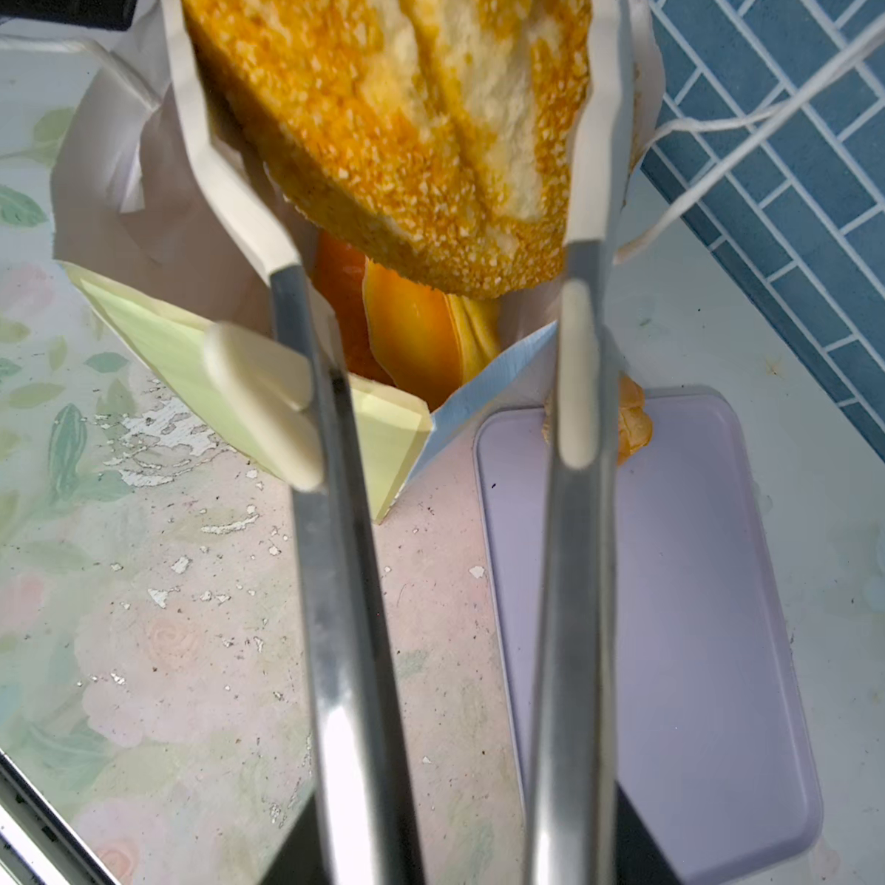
1. Is it at most 60 cm in a straight line from the gripper's fingertips to the small orange pastry at (631, 428)? Write 1 for yes and 0 for no.
1
2. How do I get the small orange pastry at (631, 428) to the location of the lavender tray at (658, 612)? Answer in camera directions: left/right, up/down, forward/back.
Right by 3.2 cm, down by 15.1 cm and forward by 2.7 cm.
